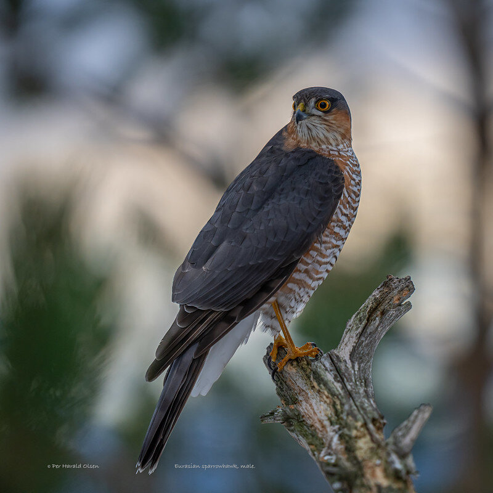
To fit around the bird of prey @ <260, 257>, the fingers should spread 8 centimeters.
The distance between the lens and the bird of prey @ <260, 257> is 51 centimeters.
